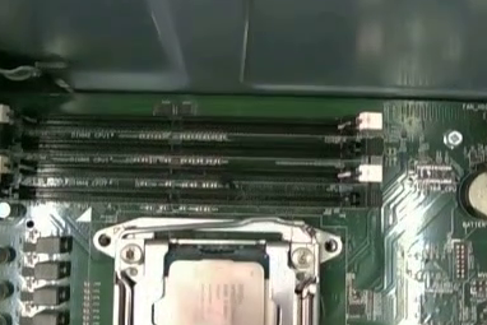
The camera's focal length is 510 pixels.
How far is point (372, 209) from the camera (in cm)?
21.3
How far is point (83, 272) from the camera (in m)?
0.209
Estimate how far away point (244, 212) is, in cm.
21.0
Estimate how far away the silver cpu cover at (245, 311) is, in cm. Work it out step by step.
True span ≈ 8.2 cm
Edges: (113, 310), (317, 313)
Span in pixels = √((317 − 113)² + (313 − 310)²) = 204 px
Depth = focal length × true span ÷ span in pixels = 510 × 8.2 ÷ 204 = 20.5 cm
